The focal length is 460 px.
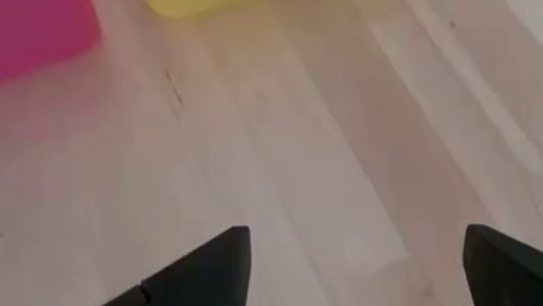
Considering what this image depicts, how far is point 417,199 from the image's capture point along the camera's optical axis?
0.23 meters

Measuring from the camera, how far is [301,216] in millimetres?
233

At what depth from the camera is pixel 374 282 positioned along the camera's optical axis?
0.710 ft

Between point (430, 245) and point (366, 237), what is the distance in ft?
0.11

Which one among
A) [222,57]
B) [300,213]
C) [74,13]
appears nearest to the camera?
[300,213]

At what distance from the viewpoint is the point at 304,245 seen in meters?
0.23

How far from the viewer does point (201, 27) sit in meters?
0.29

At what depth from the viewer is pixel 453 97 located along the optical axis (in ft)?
0.85

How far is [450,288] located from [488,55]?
144mm

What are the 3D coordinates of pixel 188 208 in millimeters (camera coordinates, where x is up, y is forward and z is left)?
(-28, 238, 41)

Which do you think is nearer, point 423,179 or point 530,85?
point 423,179

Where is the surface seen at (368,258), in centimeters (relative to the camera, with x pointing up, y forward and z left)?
(-5.2, 22.2, -4.8)

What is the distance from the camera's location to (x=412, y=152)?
244mm

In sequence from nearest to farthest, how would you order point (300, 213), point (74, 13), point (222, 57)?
point (300, 213) < point (74, 13) < point (222, 57)

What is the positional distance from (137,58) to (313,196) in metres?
0.13

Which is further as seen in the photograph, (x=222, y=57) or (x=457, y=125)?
(x=222, y=57)

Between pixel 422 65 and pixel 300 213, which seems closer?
pixel 300 213

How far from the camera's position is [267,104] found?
10.31 inches

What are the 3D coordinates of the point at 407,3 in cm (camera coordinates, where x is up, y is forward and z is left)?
(9.5, 28.9, -8.8)

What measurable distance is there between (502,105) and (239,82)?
153 millimetres

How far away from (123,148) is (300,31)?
123 mm

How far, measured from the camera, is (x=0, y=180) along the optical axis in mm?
250

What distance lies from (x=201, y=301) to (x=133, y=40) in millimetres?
240
